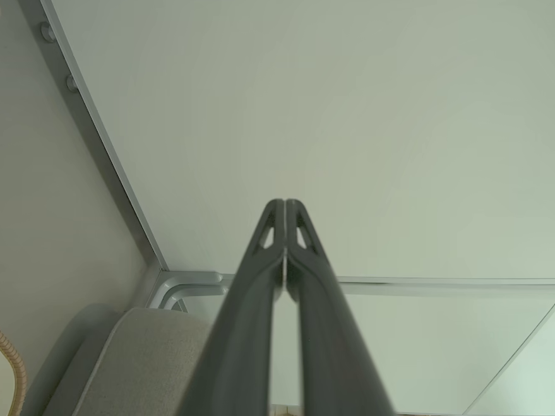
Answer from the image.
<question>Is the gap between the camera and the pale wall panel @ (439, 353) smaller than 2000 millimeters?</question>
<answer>Yes</answer>
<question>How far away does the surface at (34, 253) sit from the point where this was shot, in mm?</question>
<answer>About 547 millimeters</answer>
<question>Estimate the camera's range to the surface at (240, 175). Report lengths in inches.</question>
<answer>About 26.0 inches</answer>
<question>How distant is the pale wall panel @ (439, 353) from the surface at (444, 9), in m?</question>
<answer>About 0.987 meters</answer>
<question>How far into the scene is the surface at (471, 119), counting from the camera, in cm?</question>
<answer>About 52.0 centimeters</answer>
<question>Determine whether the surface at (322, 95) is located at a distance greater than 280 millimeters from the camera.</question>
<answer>Yes</answer>
